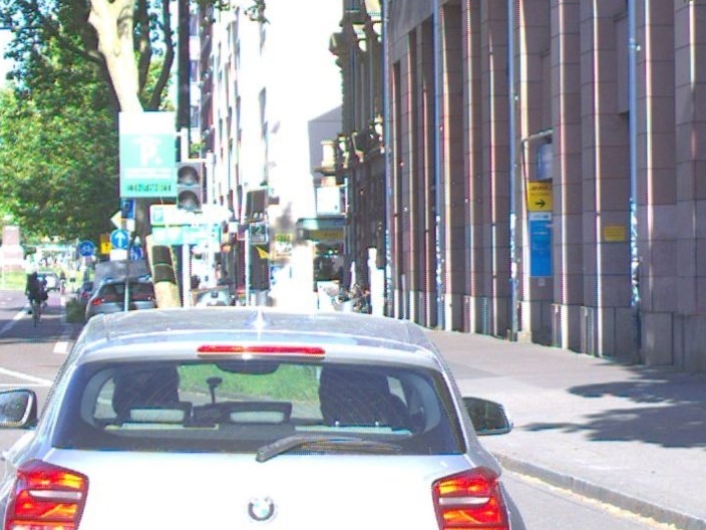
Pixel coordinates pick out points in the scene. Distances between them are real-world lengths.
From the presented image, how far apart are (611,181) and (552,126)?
5.76 m

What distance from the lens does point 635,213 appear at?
53.9 metres

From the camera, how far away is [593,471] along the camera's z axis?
25.8m

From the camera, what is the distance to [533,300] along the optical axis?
226 ft

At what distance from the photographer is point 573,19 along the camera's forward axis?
6331cm

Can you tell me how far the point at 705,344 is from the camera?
4836 centimetres

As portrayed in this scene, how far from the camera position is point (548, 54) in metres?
63.7

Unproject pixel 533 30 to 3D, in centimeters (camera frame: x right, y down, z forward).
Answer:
(360, -465, 6887)

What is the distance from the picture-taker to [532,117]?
226 ft

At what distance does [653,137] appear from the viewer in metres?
54.0

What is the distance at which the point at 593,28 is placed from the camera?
57.7 m

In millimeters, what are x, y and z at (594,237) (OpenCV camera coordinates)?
(4053, -462, 57760)

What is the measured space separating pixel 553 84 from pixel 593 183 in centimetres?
591

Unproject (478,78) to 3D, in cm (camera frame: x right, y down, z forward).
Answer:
(287, -421, 7825)
